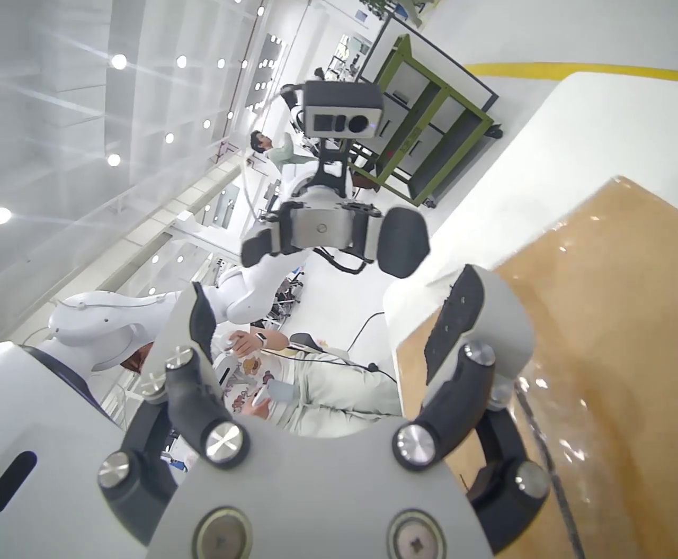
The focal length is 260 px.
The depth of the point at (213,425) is 0.06 metres.
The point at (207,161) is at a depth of 6.22 metres.
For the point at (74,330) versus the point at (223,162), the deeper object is the point at (223,162).
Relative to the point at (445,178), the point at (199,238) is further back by 3.56 metres.
